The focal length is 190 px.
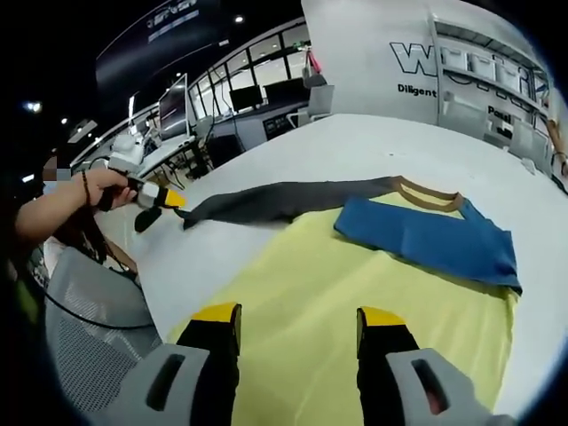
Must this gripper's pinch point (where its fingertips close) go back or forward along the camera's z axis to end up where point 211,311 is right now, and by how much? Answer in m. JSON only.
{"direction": "back", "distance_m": 0.036}

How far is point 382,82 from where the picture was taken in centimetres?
177.0

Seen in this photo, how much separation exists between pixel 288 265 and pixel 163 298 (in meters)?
0.200

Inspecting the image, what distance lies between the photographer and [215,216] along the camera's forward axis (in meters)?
0.345

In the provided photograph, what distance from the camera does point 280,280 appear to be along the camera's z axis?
8.18 inches

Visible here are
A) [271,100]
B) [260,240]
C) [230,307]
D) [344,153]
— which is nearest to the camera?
[230,307]

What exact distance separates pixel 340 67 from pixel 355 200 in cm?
271.1

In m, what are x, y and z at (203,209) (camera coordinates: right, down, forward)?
(-0.192, -0.026, 0.362)

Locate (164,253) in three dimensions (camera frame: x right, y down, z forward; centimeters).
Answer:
(-25.0, 5.9, 29.4)

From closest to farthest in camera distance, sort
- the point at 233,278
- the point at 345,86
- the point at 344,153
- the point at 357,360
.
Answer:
1. the point at 357,360
2. the point at 233,278
3. the point at 344,153
4. the point at 345,86

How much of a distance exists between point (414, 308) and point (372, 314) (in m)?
0.102

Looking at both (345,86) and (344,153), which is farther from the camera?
(345,86)

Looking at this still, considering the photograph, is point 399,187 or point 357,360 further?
point 399,187

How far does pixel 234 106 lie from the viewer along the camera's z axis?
2.266 m

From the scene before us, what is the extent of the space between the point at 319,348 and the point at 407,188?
11.49 inches

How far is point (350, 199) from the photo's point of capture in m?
0.292

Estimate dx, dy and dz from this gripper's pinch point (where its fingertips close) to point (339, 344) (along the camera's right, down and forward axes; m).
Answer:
(0.029, 0.056, 0.013)

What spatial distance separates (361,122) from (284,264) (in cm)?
78.5

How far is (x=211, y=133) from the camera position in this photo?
2.556m

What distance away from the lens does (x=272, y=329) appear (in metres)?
0.163

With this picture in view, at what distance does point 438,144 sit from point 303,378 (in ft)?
2.349

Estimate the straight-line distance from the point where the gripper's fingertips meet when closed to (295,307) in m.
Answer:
0.061

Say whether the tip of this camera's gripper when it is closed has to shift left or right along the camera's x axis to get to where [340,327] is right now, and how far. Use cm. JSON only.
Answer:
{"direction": "right", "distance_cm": 3.2}

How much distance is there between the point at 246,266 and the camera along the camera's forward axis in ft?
0.778

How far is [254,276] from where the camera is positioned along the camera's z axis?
0.219 meters

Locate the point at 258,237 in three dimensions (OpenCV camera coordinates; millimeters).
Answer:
(-54, 22, 276)
